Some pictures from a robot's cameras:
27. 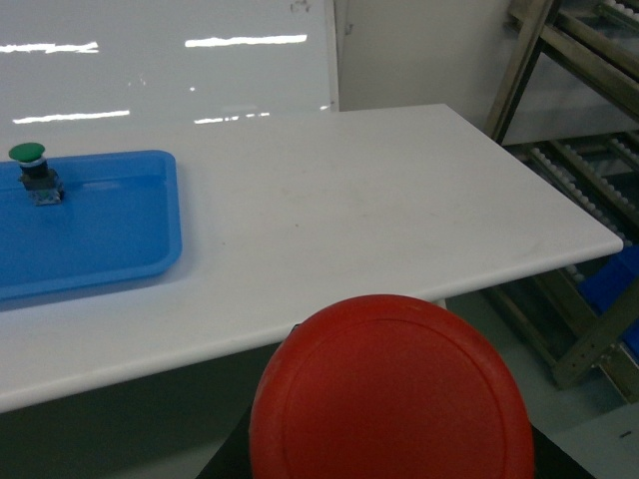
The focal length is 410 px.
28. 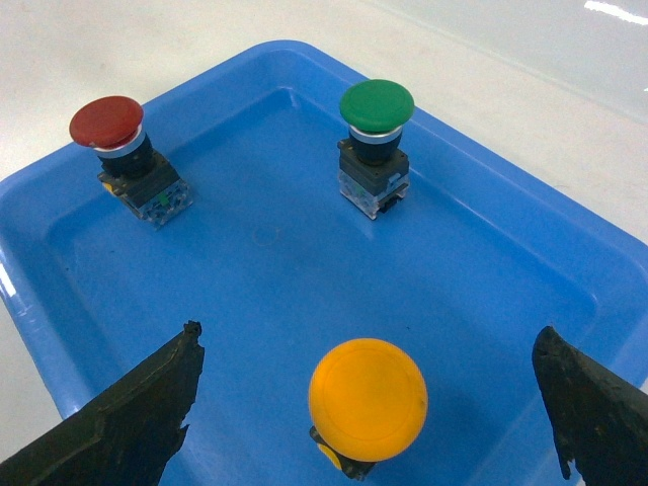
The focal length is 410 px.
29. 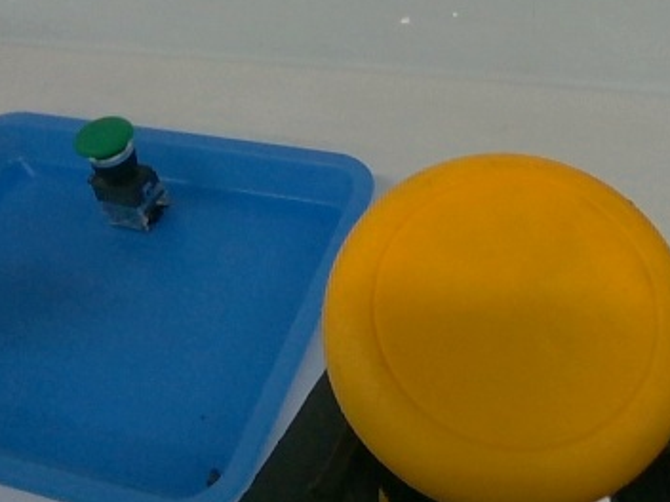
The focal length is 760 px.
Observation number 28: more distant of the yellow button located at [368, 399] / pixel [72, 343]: pixel [72, 343]
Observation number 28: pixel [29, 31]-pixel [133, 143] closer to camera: pixel [133, 143]
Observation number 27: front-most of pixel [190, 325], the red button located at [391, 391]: the red button located at [391, 391]
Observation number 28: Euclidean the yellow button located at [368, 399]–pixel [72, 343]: 156 millimetres
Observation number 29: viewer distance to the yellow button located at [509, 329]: 71 millimetres
